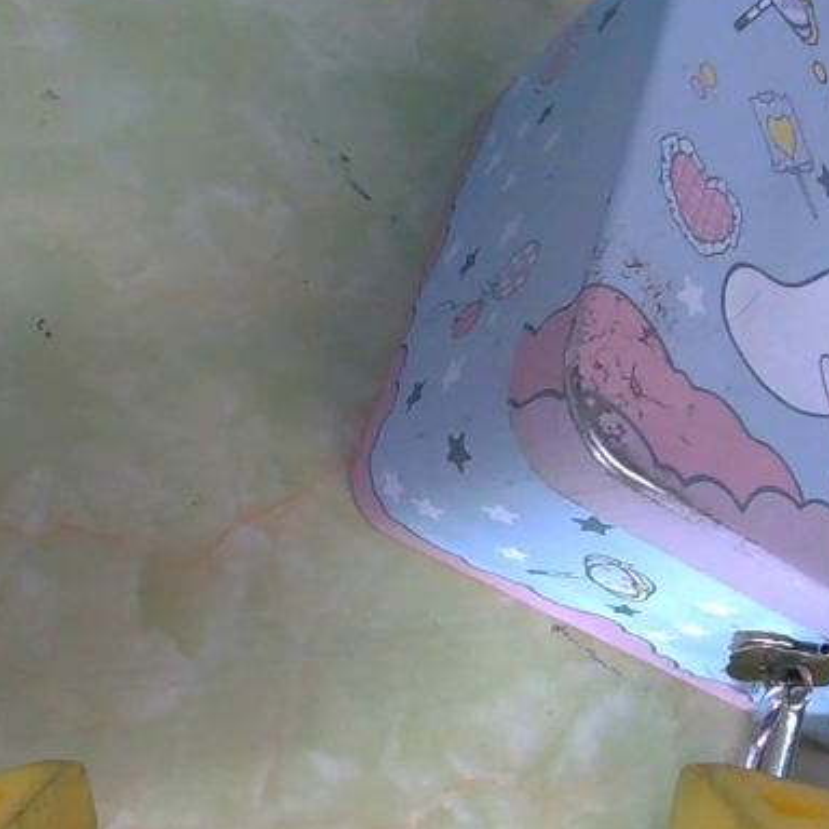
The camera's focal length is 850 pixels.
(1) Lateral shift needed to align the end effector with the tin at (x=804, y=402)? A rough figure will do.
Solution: right by 7 cm
